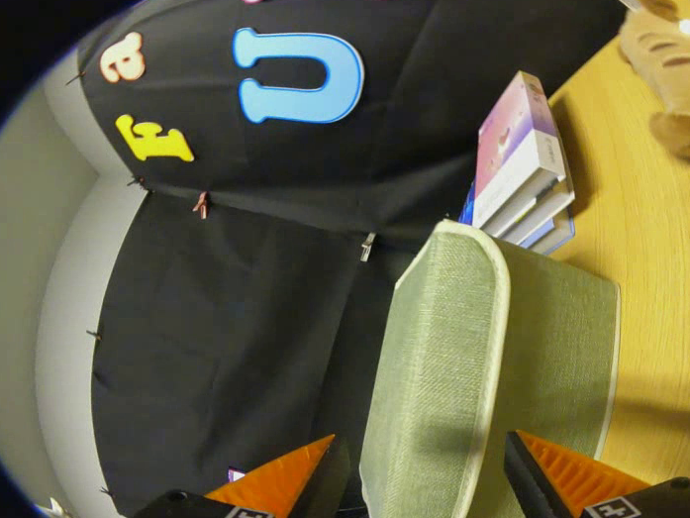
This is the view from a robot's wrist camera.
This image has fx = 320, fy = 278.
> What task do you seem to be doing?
Possibly reaching to grasp the green fabric box.
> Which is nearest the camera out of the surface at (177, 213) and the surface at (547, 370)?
The surface at (547, 370).
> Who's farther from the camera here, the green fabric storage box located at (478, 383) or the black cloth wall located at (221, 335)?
The black cloth wall.
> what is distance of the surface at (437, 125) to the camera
26.4 inches.
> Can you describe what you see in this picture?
My open gripper with orange fingertips is in front of a green fabric box on a light wooden surface, with some books and part of a tan plush-looking object nearby and a black cloth decorated with colourful letters behind.
